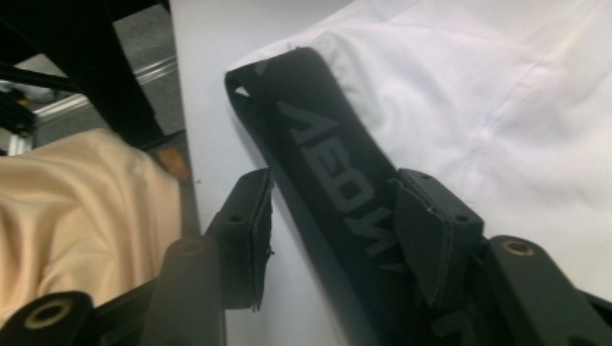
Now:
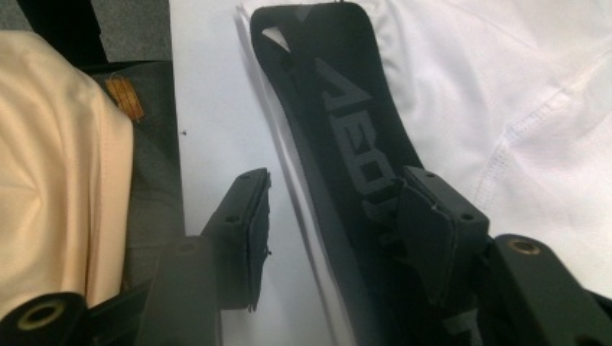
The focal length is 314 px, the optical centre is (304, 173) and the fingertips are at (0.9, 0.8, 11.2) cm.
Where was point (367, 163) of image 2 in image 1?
[344, 183]
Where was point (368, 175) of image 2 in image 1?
[347, 194]
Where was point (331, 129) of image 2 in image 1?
[305, 159]
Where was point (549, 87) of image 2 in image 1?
[519, 66]
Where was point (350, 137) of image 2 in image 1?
[324, 163]
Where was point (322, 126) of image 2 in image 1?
[296, 158]
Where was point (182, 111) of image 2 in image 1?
[196, 164]
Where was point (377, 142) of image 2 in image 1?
[351, 161]
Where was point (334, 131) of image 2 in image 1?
[308, 161]
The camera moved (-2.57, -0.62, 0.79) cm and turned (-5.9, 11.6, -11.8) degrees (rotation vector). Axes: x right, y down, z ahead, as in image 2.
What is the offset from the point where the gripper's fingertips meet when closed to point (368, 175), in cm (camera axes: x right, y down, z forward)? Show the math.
Match in image 1: (347, 194)
Lens distortion: small
Corrected for the turn = (347, 194) rotated by (5.9, -11.6, 11.8) degrees = (282, 163)
Disparity in x = 282 - 368 = -86 px
Pixels from centre = 282 - 304 = -22 px
Depth = (focal length * move right - pixels from centre * move ahead) / disparity = (314 * (-2.57) - (-22) * 0.79) / (-86) = (-806.98 - (-17.38)) / (-86) = -789.6 / (-86) = 9.2 cm
Right of the camera = (x - centre x) * depth / focal length = (368 - 304) * 9.2 / 314 = 1.9 cm
Down from the camera = (y - centre y) * depth / focal length = (175 - 173) * 9.2 / 314 = 0.1 cm
Offset = (right, down, depth) - fingertips = (1.9, 0.1, 9.2) - (0.9, 0.8, 11.2) = (1.0, -0.7, -2.0) cm
Between the fingers? maybe
